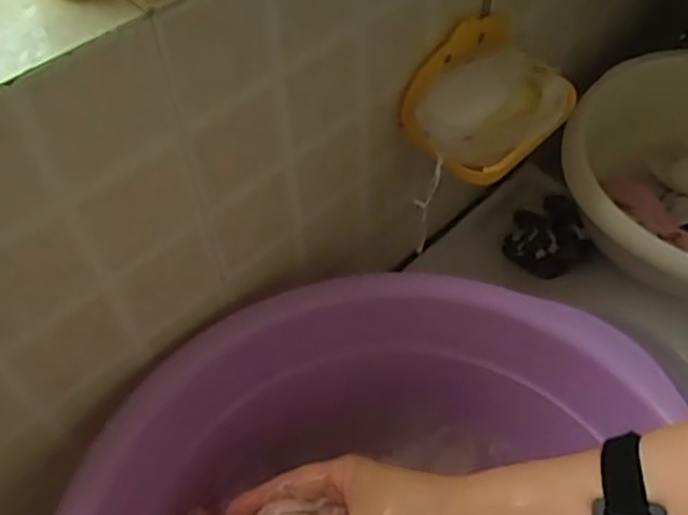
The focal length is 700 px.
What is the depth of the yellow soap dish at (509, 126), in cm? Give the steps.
Edges: (508, 29), (406, 137)
Physical size: about 12.1 cm
Apparent size = sqrt((508 - 406)^2 + (137 - 29)^2) = 149 px
Depth = focal length * physical size / apparent size = 700 * 12.1 / 149 = 56.8 cm
